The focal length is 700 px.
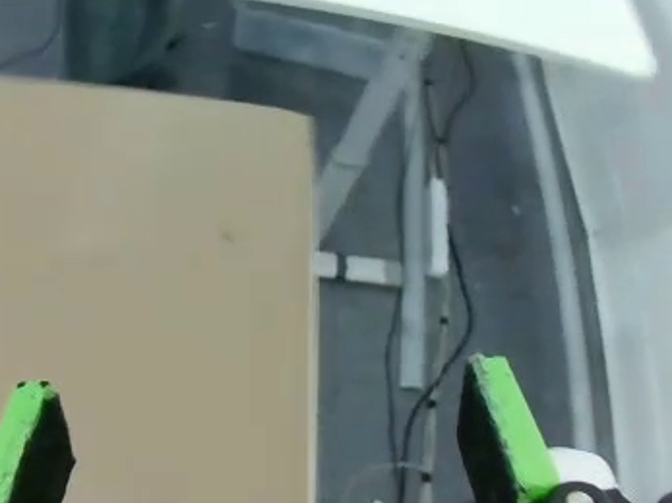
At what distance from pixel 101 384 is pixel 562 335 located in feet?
4.648

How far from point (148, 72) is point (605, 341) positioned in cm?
129.3

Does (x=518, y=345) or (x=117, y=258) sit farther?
(x=518, y=345)

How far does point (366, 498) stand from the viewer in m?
1.401

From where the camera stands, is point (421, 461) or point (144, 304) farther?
point (421, 461)

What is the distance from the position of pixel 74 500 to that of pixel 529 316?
140.3 cm

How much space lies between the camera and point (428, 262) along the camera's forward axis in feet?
5.469

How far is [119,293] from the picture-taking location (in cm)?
51.8

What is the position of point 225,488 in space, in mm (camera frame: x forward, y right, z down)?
(479, -76, 170)

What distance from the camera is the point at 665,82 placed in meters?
1.466

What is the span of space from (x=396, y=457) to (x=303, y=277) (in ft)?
3.261

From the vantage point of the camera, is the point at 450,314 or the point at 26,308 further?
the point at 450,314

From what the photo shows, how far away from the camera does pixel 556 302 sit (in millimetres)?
1727

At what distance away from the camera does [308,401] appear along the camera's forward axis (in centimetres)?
52.3

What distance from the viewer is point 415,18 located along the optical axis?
75.7 centimetres

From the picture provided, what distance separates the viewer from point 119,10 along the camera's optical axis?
4.036 ft

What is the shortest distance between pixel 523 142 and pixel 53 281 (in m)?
1.661

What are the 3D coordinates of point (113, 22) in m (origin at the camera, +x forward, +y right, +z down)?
(1.255, -0.423, -0.443)

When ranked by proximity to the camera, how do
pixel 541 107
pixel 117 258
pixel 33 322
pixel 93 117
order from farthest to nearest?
pixel 541 107 > pixel 93 117 > pixel 117 258 > pixel 33 322

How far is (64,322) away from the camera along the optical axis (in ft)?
1.628

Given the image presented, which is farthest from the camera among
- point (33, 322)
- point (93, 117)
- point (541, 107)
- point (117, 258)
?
point (541, 107)

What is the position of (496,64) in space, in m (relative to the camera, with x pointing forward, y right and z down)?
(2.060, 0.499, -0.562)

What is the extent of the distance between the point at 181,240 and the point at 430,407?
1.082 m
